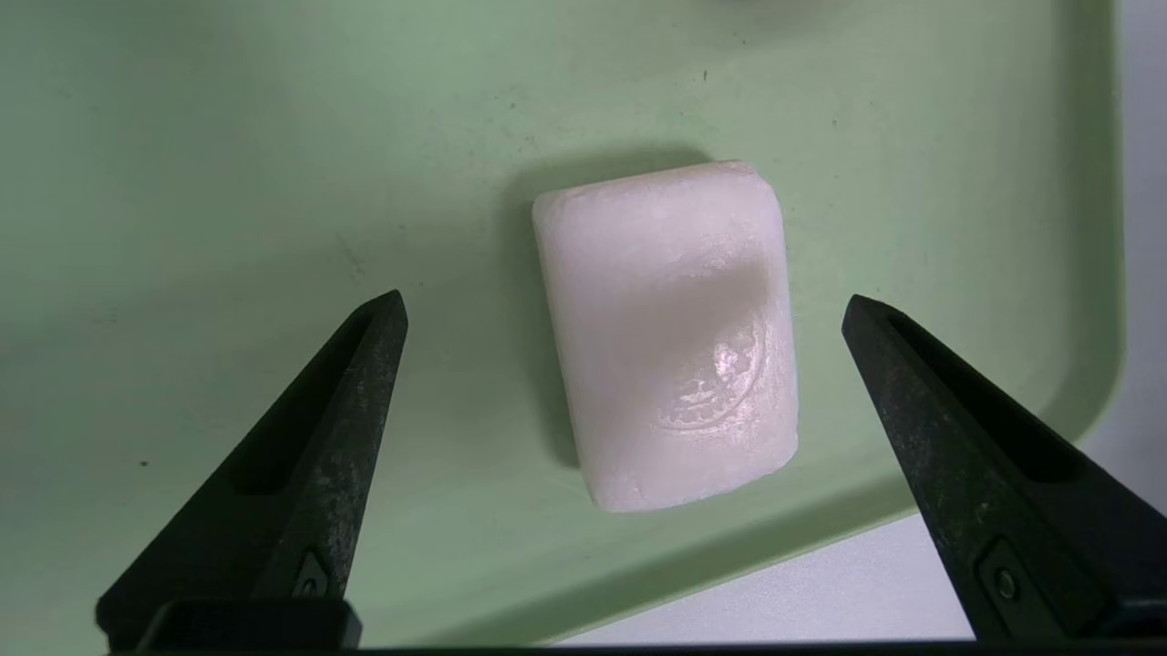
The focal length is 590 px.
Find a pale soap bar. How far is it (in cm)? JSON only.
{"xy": [662, 244], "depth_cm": 14.0}
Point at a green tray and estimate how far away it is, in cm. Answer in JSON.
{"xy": [281, 158], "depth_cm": 14.7}
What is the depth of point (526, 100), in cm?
15.4
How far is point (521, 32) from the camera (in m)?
0.150
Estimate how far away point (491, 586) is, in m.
0.181
